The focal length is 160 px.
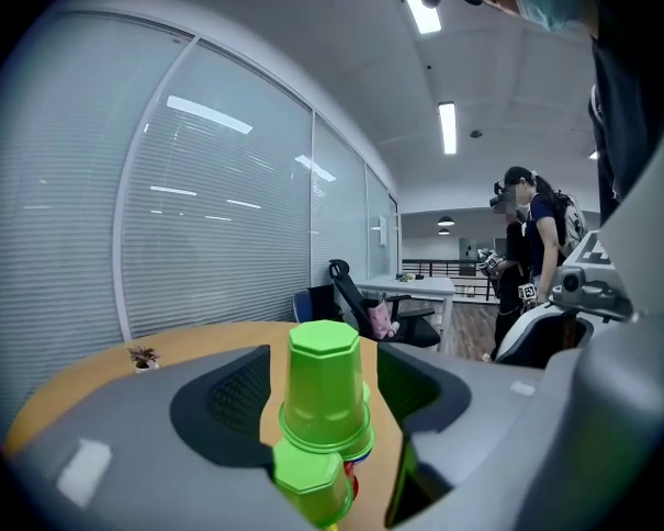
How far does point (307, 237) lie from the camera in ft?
3.968

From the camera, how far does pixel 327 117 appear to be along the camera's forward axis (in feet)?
4.468

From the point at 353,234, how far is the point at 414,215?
2967 mm

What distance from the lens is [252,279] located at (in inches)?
33.71

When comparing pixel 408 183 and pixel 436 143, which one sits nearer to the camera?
pixel 436 143

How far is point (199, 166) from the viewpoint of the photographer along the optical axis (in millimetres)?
585

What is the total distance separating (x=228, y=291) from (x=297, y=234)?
1.921 feet

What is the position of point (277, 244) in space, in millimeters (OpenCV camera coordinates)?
(-337, -132, 986)

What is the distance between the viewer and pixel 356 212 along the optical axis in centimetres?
186.2

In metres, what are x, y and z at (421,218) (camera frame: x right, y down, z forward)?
(2.433, -1.267, 4.097)

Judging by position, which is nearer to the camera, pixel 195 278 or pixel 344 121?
pixel 195 278

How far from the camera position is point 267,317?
92.6 centimetres

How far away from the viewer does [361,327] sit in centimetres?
123.2

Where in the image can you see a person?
[536, 261]

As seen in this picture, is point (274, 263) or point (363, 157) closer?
point (274, 263)

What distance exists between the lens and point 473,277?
10.880ft

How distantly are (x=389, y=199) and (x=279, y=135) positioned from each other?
271.4 centimetres

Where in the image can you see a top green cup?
(326, 390)

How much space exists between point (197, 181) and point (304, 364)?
0.904 meters
